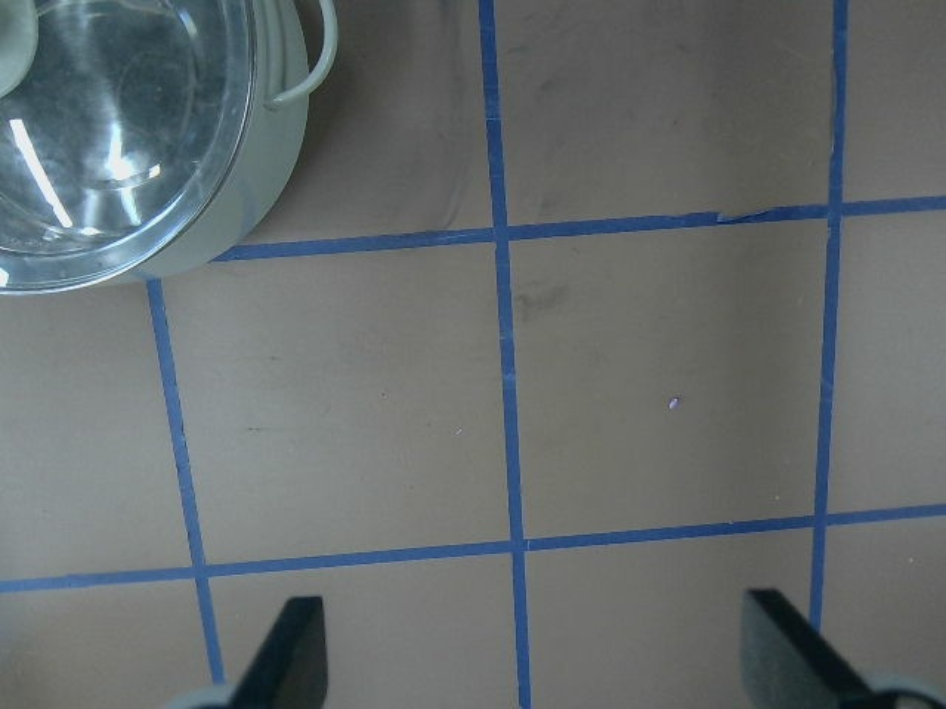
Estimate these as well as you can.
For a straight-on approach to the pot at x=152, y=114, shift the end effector 18.5 cm left and 16.7 cm up.
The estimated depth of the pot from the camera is 36.3 cm.
